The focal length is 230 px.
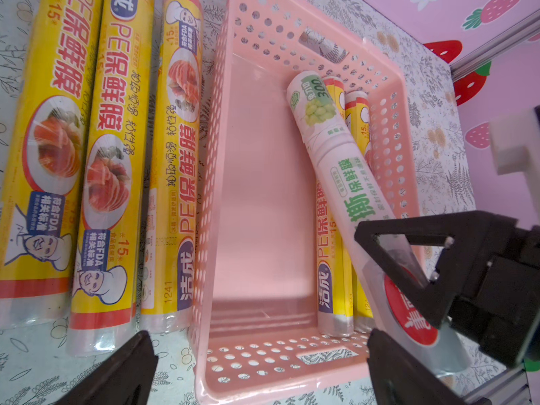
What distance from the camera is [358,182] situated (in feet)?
0.72

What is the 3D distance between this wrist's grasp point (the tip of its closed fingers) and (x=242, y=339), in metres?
0.14

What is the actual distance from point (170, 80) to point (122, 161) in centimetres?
8.2

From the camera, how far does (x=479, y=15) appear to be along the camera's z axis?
54.2 centimetres

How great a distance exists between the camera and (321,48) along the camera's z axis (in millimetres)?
283

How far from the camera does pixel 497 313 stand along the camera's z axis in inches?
4.53

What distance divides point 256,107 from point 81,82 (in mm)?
171

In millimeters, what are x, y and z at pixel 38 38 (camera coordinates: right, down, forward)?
(-165, -110, 161)

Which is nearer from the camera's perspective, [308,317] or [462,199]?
[308,317]

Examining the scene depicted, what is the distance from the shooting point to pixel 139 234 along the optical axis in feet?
0.59

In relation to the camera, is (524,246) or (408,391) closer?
(408,391)

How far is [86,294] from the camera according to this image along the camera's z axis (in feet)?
0.48

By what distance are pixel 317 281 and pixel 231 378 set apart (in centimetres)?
14.9

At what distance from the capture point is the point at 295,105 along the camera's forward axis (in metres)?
0.28

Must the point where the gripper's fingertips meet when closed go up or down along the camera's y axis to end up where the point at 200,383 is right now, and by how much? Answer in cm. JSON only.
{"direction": "down", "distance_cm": 4.7}

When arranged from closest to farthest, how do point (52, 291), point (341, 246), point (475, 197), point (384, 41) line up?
point (52, 291)
point (341, 246)
point (384, 41)
point (475, 197)

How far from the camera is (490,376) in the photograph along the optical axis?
435 mm

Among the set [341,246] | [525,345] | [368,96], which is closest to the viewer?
[525,345]

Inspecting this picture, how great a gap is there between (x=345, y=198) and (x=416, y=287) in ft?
0.31

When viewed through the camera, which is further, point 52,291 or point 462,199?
point 462,199

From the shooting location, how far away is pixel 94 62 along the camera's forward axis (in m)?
0.19

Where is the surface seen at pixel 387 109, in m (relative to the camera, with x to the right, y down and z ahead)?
(0.165, -0.122, 0.327)

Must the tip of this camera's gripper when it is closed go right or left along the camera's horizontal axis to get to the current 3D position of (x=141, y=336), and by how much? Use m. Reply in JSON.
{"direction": "left", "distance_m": 0.048}

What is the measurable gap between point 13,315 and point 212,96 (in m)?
0.22

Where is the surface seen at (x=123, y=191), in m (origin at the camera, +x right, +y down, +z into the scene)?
(-0.110, -0.007, 0.168)

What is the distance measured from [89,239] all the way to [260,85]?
24.4 centimetres

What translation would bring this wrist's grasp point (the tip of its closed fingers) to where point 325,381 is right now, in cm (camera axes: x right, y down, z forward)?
(4.4, 7.4, 7.6)
